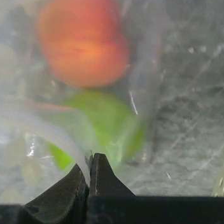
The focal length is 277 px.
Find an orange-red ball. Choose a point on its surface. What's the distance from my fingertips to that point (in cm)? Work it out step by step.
Where the fingertips would meet: at (94, 158), depth ≈ 14.9 cm
Orange-red ball: at (83, 36), depth ≈ 27.2 cm
Forward = object depth - fingertip depth = 27.2 - 14.9 = 12.3 cm
Right of the fingertips ≈ -1.6 cm
Down from the fingertips ≈ -10.5 cm
Straight-line distance = √(forward² + right² + down²) = √(12.3² + (-1.6)² + (-10.5)²) = 16.3 cm
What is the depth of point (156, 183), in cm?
27.5
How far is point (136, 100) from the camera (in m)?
0.27
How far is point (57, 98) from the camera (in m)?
0.28
